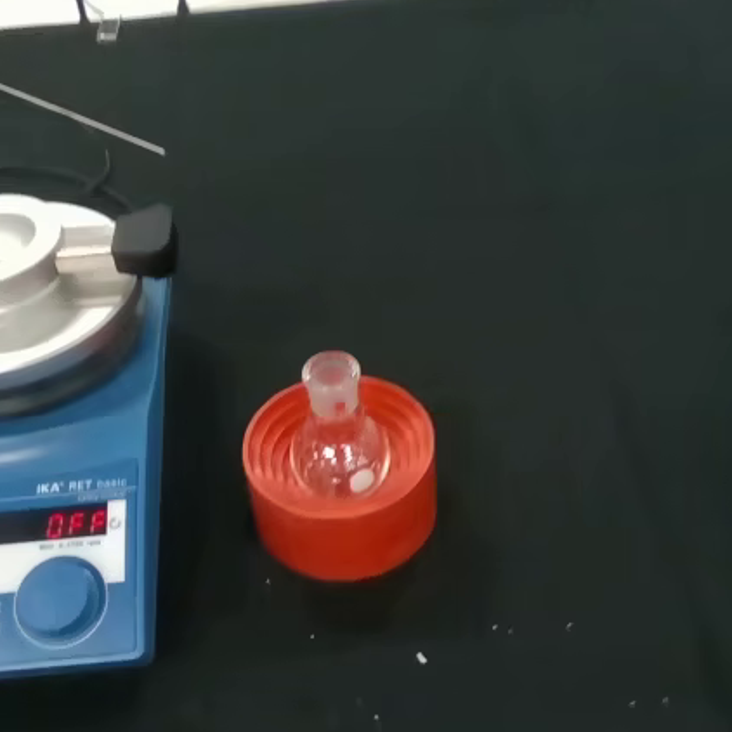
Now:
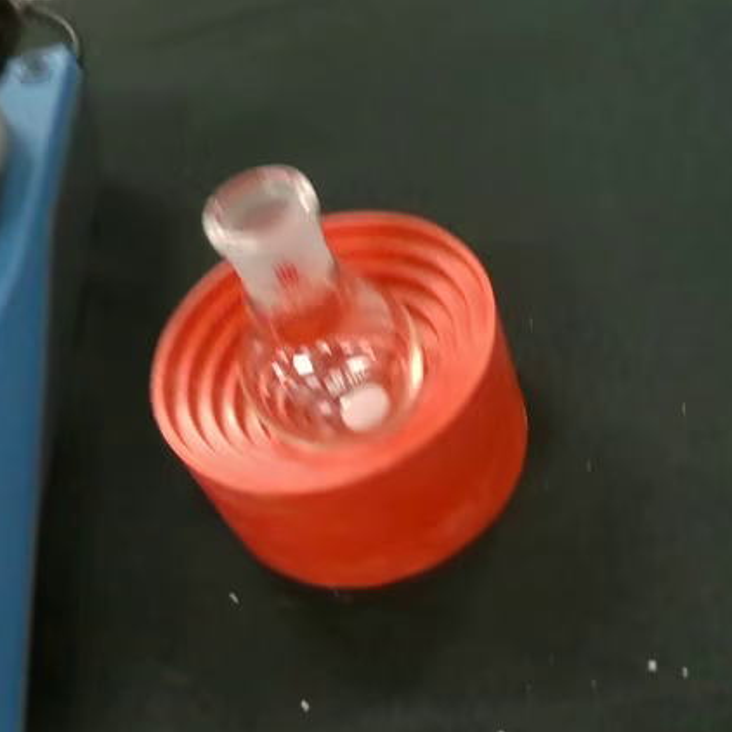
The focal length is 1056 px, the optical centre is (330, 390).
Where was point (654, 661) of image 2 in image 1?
[495, 627]
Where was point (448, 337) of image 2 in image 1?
[405, 452]
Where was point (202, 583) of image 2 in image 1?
[248, 572]
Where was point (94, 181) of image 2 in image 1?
[167, 324]
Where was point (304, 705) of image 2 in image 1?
[312, 636]
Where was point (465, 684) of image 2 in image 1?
[399, 632]
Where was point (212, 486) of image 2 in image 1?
[277, 511]
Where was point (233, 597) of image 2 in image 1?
[268, 582]
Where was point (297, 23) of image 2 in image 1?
[297, 241]
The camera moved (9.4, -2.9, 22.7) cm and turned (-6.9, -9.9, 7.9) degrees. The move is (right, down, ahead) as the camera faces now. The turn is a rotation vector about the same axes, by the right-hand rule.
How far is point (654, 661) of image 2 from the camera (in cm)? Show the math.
Same point in image 1: (495, 627)
Lens distortion: small
With the camera's turn undone = (495, 627) rotated by (6.9, 9.9, -7.9) degrees = (707, 466)
Disparity in y = 466 - 661 = -195 px
Pixels from centre = 466 - 390 = 76 px
Depth = (focal length * move down - pixels from centre * move ahead) / disparity = (1056 * (-2.9) - 76 * 22.7) / (-195) = (-3062.4 - 1725.2) / (-195) = -4787.6 / (-195) = 24.6 cm
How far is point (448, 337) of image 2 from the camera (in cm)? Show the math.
Same point in image 1: (405, 452)
Lens distortion: small
With the camera's turn undone = (405, 452) rotated by (6.9, 9.9, -7.9) degrees = (592, 301)
Disparity in x = 592 - 448 = 144 px
Pixels from centre = 592 - 330 = 262 px
Depth = (focal length * move right - pixels from centre * move ahead) / disparity = (1056 * 9.4 - 262 * 22.7) / 144 = (9926.4 - 5947.4) / 144 = 3979 / 144 = 27.6 cm
